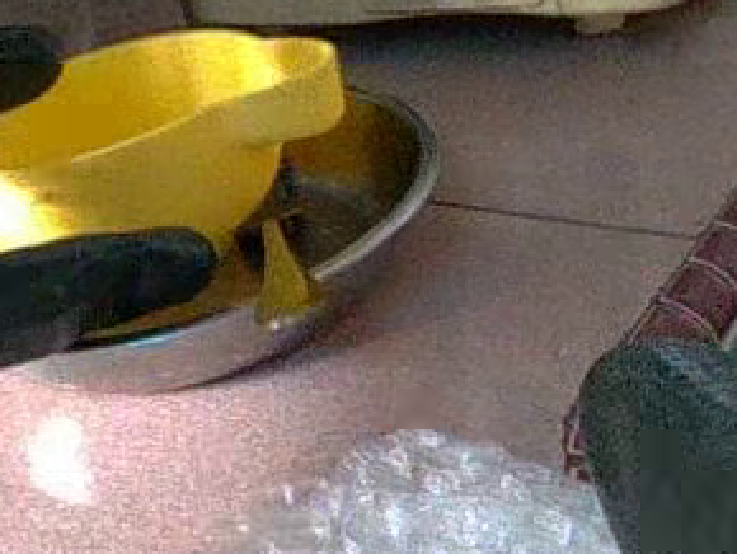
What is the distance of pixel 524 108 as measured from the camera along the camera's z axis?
0.377 meters

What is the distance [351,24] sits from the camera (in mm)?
433

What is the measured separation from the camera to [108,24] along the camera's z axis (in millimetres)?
425

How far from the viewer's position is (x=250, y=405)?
0.257 meters

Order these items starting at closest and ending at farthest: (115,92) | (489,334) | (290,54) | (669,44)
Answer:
1. (489,334)
2. (290,54)
3. (115,92)
4. (669,44)

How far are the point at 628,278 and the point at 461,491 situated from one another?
0.129 meters

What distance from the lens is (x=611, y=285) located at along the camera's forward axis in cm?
27.7

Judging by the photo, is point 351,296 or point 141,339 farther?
point 351,296

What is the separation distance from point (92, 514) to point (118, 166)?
90mm

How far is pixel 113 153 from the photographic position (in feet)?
0.851

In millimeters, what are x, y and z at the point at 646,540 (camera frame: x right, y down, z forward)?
(24, 23, 94)

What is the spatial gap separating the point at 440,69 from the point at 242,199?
15.6 centimetres

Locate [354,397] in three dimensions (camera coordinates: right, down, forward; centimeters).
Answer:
(-0.4, 3.0, 25.3)

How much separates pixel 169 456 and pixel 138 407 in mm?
24

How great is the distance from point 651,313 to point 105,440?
0.139m

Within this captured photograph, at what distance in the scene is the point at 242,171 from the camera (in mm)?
285

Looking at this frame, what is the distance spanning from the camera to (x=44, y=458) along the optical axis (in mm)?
251

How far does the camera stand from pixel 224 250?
0.962ft

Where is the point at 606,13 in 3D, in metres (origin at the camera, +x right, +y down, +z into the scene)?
(0.081, -0.092, 0.383)

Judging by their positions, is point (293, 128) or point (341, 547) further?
point (293, 128)

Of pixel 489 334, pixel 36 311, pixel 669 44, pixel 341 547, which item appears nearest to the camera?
pixel 341 547

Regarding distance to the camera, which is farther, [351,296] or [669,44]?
[669,44]

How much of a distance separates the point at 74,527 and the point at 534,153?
195mm
